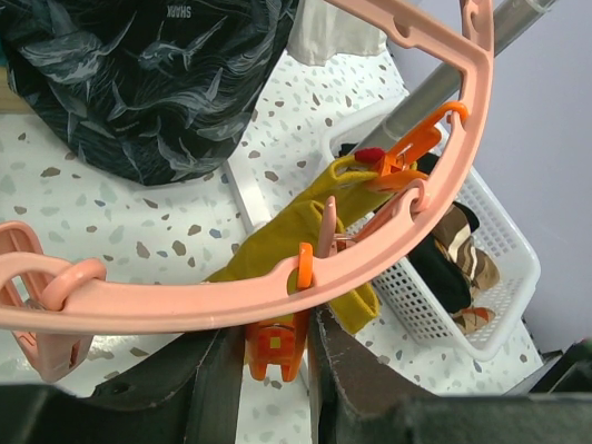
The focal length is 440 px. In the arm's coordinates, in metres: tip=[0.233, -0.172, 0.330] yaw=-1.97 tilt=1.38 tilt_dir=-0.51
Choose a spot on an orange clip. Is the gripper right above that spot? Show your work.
Orange clip: pixel (276, 352)
Where the gripper would land: (275, 302)
Offset right in the image ≈ -0.003 m
Offset up in the image ≈ -0.019 m
Image right, in the arm's axes = (cos(yaw), sin(yaw)) = (cos(-1.97), sin(-1.97)) = (-0.389, -0.921)
Image up, in the arm's axes = (-sin(yaw), cos(yaw)) = (0.921, -0.389)
Move = offset right · image right + offset up · image up = -0.003 · (-0.389, -0.921) + (-0.019) · (0.921, -0.389) = (-0.016, 0.010) m
Target = tip + move = (0.233, -0.172) + (-0.016, 0.010) = (0.217, -0.162) m
Length of the move = √((-0.016)² + 0.010²) = 0.019 m
Lined up (within 0.02 m)? 0.019 < 0.02, so yes
